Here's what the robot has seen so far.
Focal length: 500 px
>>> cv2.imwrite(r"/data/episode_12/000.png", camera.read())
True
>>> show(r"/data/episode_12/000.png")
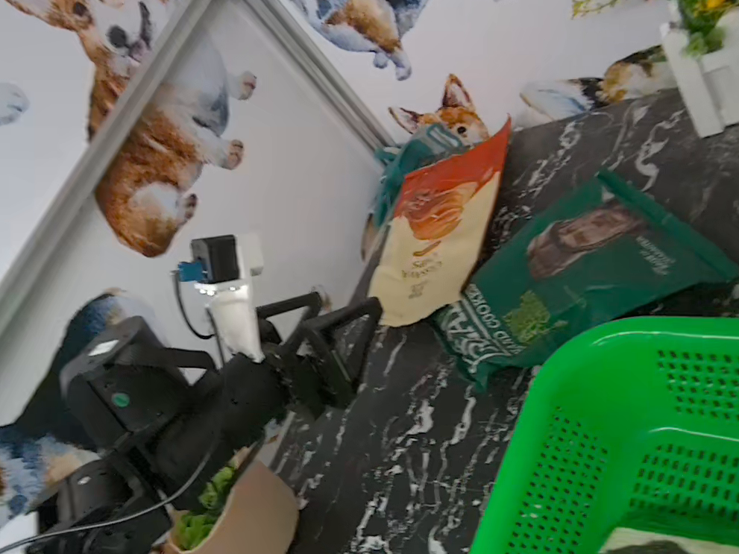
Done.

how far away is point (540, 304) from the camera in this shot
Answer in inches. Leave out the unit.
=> 20.9
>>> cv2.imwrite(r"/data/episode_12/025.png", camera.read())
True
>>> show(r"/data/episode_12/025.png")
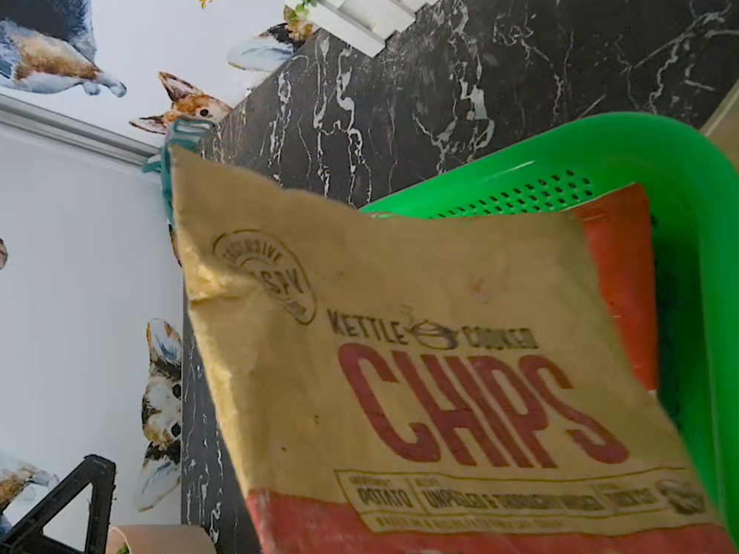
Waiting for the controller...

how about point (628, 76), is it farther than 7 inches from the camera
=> yes
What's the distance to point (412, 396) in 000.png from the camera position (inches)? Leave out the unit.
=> 24.3
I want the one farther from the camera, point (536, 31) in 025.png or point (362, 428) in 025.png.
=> point (536, 31) in 025.png
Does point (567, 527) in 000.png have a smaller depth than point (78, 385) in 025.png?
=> yes
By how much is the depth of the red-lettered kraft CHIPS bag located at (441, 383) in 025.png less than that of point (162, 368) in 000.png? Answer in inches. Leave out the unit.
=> 7.4
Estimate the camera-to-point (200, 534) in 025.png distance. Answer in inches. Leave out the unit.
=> 24.6
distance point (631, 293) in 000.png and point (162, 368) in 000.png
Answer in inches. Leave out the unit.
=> 15.7
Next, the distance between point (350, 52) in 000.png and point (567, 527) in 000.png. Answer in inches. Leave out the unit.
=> 27.4
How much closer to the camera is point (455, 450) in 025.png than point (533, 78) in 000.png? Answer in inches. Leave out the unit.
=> 24.4
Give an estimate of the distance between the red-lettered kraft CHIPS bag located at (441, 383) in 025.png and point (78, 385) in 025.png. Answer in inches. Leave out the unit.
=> 29.3
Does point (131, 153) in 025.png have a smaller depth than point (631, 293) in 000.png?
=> no
